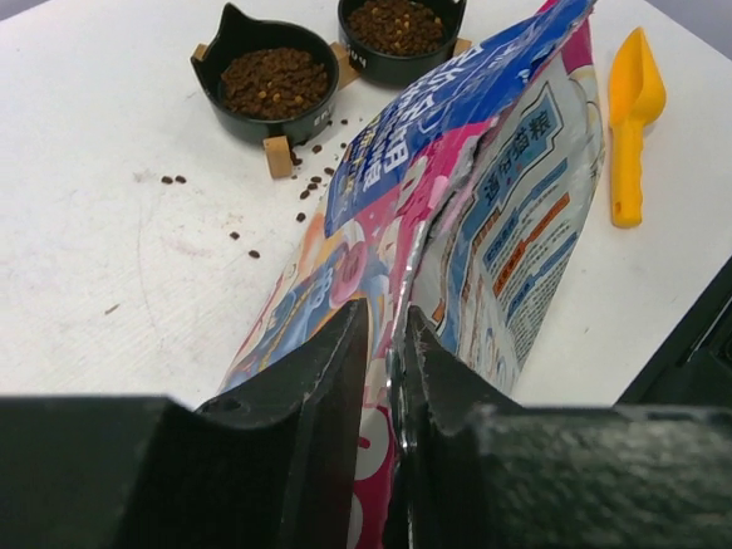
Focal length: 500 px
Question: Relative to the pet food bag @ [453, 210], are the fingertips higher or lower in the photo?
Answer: lower

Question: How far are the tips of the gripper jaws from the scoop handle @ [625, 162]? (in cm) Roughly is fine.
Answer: 42

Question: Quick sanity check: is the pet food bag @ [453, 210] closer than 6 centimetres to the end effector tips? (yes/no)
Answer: yes

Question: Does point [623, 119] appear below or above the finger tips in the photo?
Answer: above

